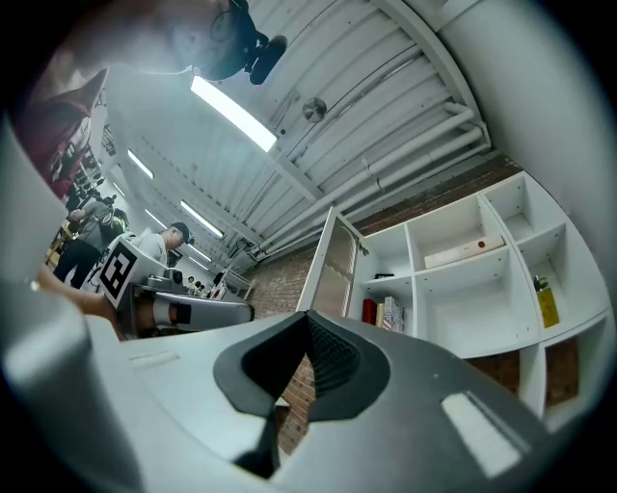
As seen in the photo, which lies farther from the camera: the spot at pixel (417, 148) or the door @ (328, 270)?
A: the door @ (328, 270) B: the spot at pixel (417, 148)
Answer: B
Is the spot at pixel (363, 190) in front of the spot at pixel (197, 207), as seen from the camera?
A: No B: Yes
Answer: B
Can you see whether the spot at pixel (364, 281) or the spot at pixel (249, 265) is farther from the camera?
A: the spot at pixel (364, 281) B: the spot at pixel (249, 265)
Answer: B
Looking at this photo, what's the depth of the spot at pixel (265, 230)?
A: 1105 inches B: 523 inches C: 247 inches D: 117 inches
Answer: D
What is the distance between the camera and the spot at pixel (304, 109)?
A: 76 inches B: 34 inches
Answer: B
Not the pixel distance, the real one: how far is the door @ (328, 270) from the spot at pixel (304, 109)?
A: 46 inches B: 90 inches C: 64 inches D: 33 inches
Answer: A
